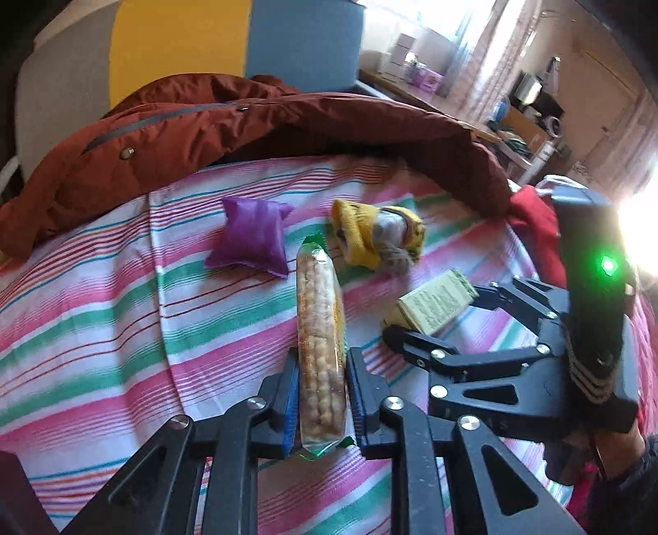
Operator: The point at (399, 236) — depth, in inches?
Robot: 6.4
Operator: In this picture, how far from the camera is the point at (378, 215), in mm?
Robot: 167
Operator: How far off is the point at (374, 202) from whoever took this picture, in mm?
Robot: 236
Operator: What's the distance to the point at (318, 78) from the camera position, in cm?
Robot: 56.3
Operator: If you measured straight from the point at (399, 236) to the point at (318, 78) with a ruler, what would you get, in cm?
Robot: 71.2
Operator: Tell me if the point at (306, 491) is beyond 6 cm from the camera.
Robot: Yep
